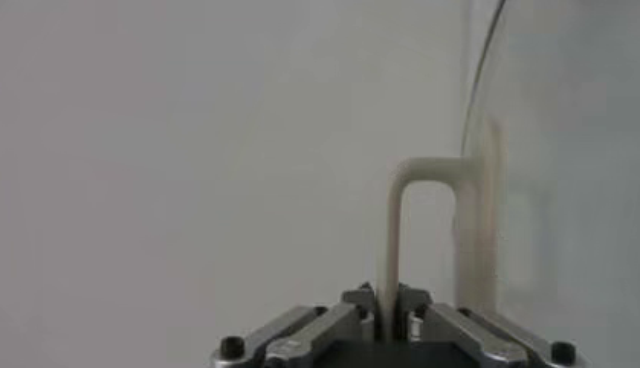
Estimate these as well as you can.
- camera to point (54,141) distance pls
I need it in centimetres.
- Around 59.1 centimetres.
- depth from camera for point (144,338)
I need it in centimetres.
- Around 61.0 centimetres.
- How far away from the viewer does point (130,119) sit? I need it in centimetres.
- Around 58.7 centimetres.
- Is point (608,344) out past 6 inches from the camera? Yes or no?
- Yes.
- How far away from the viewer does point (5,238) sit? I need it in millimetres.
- Around 603 millimetres.
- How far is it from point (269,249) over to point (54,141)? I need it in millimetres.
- Around 271 millimetres.
